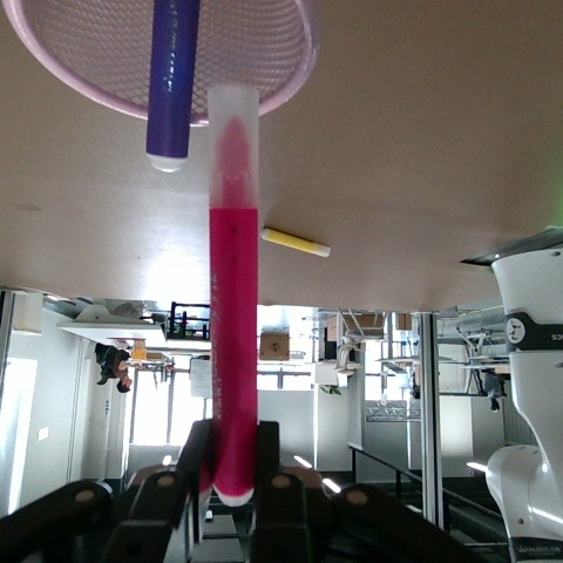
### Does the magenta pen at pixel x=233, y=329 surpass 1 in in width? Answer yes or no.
No

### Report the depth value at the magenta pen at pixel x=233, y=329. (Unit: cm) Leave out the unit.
13.4

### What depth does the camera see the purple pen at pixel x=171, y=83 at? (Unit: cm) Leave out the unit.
15.2

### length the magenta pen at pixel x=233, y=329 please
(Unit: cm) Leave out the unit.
12.4

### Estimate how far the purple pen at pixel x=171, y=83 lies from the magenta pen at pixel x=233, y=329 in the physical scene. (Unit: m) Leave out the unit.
0.085

